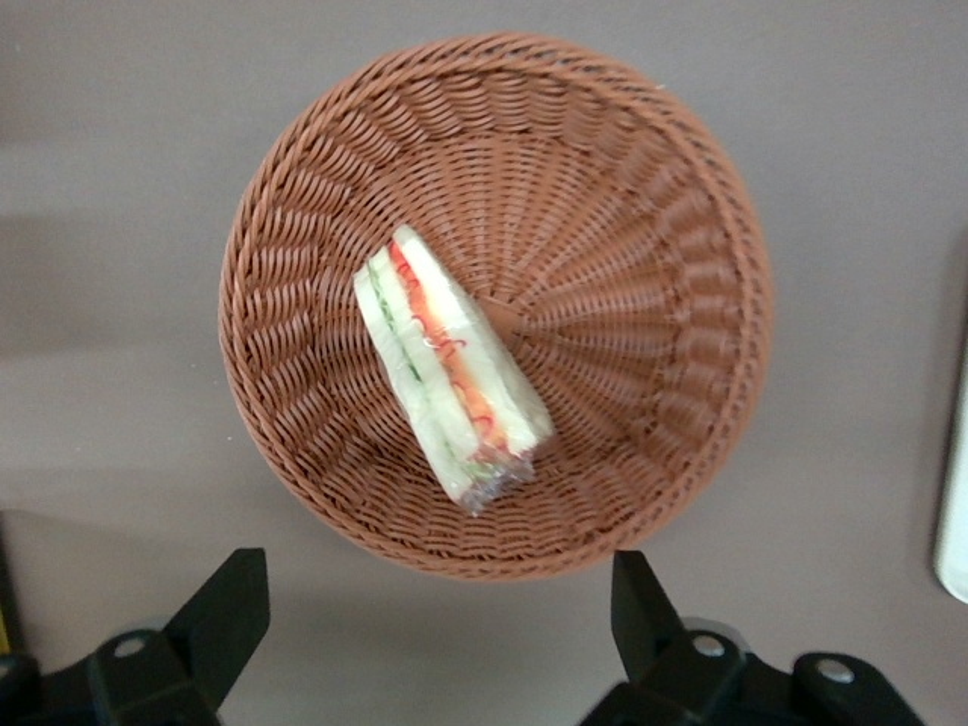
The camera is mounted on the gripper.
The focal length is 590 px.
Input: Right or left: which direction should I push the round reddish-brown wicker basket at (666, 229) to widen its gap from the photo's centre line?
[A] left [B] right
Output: [B]
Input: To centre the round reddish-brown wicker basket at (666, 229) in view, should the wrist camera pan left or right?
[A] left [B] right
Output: [B]
